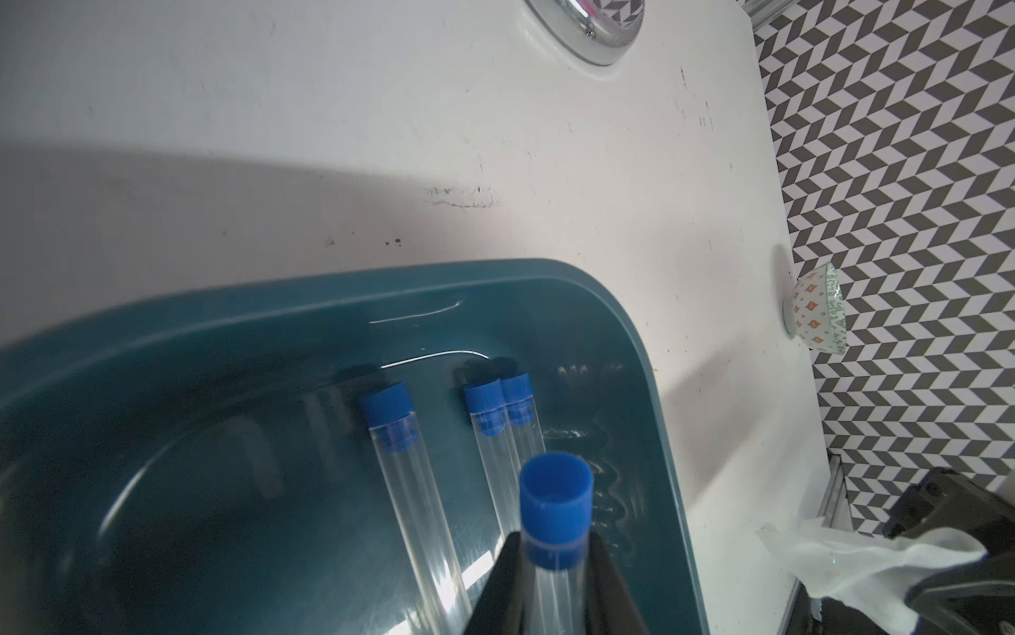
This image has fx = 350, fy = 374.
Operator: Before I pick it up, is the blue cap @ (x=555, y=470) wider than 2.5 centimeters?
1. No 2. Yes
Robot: 1.
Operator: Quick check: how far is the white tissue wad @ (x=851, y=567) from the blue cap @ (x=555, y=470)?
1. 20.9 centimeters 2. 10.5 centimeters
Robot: 1.
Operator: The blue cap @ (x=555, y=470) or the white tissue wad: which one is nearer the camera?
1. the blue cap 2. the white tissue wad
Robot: 1.
